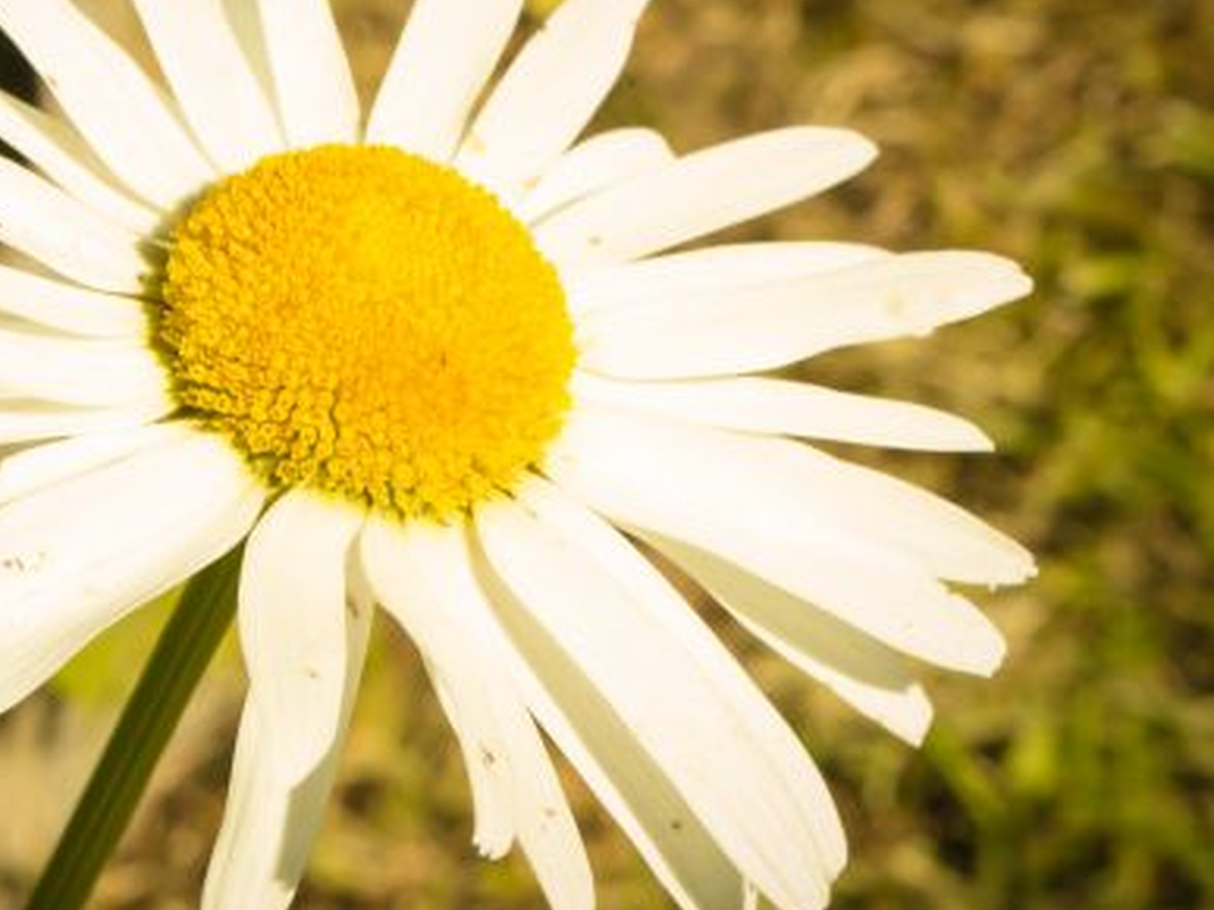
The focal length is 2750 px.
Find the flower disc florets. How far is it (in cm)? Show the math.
Position in the image: (368, 327)
Edge pixels: (174, 236), (563, 418)
Size in the image = √((563 - 174)² + (418 - 236)²) = 429 px
True size ≈ 2.0 cm
Distance = focal length × true size / size in the image = 2750 × 2.0 / 429 = 12.8 cm
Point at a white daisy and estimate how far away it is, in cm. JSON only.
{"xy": [362, 393], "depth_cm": 12.3}
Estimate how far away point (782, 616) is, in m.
0.13
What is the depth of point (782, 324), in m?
0.14
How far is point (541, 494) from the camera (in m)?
0.13
